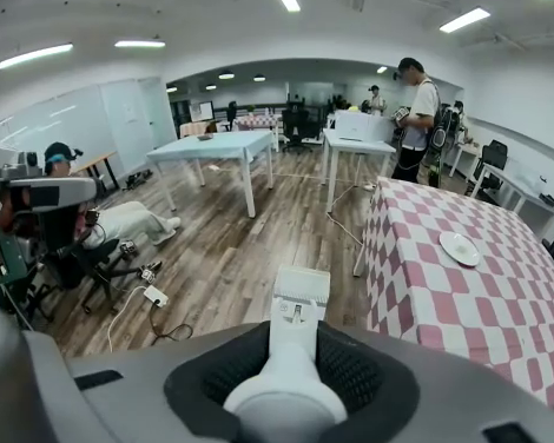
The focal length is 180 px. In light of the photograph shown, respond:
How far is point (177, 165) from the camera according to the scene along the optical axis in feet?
12.21

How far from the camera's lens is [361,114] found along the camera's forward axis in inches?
54.49

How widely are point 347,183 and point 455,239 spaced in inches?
87.51

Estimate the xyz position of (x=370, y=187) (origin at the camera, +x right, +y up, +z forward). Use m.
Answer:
(1.300, 0.491, 2.286)

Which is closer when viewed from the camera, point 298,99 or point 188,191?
point 188,191

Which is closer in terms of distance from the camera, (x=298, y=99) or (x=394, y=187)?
(x=394, y=187)

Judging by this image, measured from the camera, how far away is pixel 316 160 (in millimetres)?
3320

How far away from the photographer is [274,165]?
10.388 ft

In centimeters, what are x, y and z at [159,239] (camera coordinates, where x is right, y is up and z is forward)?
(-117.5, -16.4, 163.6)

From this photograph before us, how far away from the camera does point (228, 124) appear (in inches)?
159.94

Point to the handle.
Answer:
(287, 367)

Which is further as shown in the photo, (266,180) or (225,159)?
(225,159)

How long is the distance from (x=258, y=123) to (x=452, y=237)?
3931 millimetres

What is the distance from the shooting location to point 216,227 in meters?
1.79

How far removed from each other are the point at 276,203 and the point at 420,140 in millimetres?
1589

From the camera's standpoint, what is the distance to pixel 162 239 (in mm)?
1649

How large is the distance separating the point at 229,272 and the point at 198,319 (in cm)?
41.3

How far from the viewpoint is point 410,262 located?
0.38m
